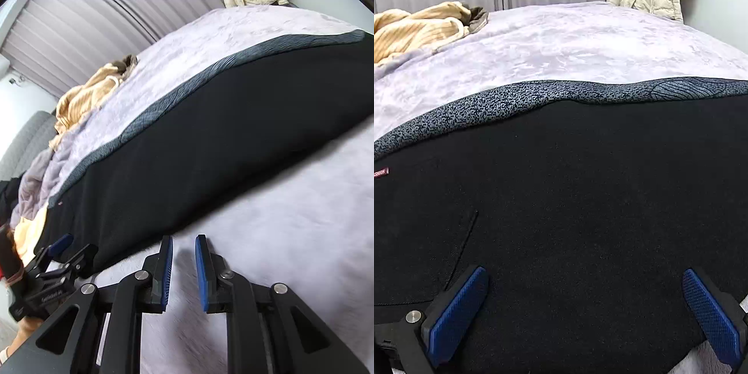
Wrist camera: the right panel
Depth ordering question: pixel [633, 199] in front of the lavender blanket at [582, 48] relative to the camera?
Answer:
yes
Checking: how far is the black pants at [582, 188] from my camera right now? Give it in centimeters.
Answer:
Looks like 13.0 centimeters.
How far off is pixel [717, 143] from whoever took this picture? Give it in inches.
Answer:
Depth: 6.1 inches.
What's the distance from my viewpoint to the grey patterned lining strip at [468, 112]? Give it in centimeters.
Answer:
17.4 centimeters, roughly.
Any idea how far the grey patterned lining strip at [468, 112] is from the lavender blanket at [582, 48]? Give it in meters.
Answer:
Just about 0.270 meters.
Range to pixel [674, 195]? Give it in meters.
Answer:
Somewhere near 0.126 meters.
